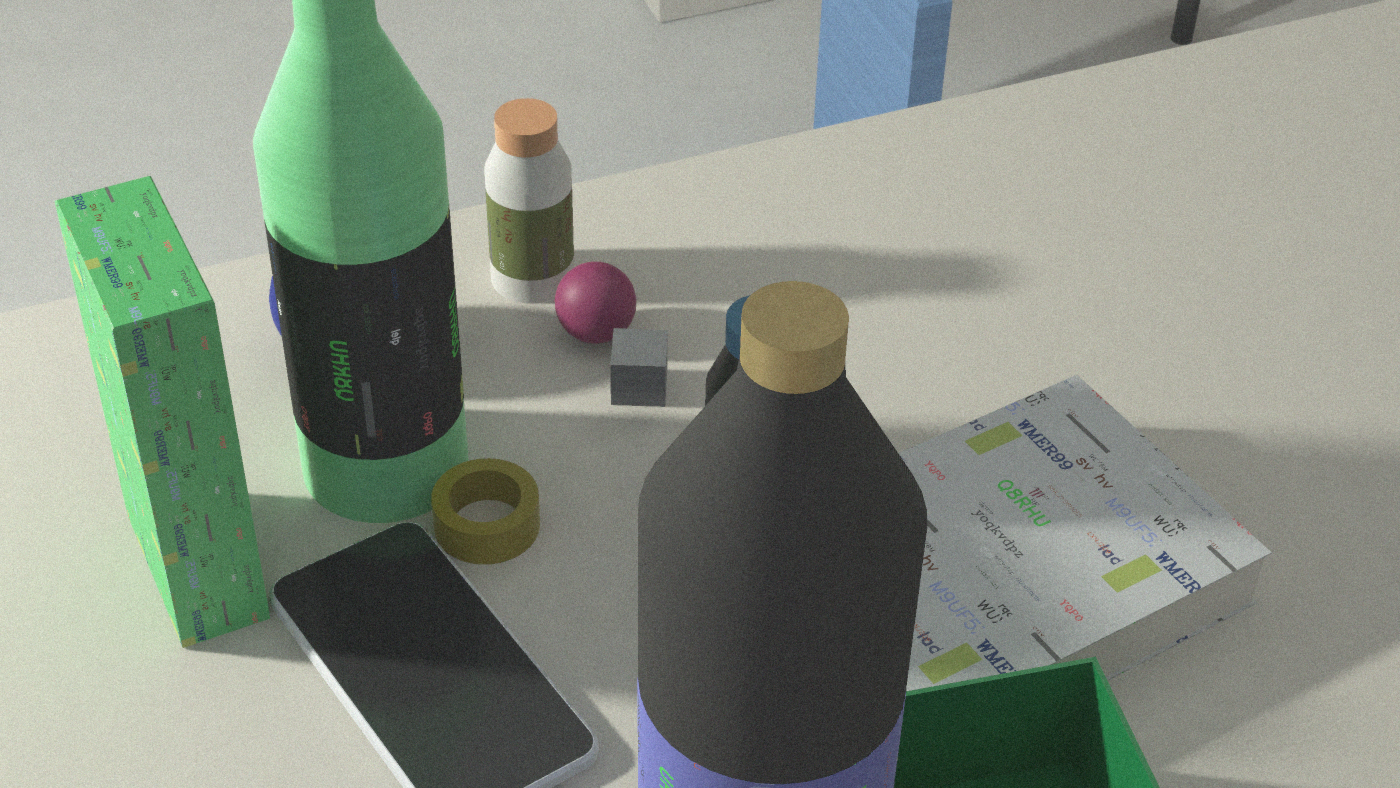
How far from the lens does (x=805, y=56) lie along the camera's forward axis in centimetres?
277.0

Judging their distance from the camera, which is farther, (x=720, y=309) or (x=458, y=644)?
(x=720, y=309)

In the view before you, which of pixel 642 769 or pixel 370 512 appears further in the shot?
pixel 370 512

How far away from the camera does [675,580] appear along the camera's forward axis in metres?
0.635

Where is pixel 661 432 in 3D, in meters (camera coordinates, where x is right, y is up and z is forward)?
(-0.018, -0.018, 1.016)

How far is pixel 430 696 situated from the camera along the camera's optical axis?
0.888 m

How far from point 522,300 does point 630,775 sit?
29.7 cm

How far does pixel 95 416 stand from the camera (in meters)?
1.017

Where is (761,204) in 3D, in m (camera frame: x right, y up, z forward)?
(0.033, 0.100, 1.145)

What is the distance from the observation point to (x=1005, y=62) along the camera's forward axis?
9.082 feet

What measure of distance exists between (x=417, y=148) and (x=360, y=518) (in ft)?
0.642

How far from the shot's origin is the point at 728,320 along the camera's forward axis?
0.890m

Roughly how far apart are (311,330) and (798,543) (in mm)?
344

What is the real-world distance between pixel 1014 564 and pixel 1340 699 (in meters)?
0.147

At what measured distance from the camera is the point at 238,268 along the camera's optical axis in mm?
1098

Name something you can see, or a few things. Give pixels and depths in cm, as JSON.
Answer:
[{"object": "phone", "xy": [431, 667], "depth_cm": 89.9}]

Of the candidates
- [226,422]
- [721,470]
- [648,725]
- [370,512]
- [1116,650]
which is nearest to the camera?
[721,470]

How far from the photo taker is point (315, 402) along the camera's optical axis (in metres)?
0.928
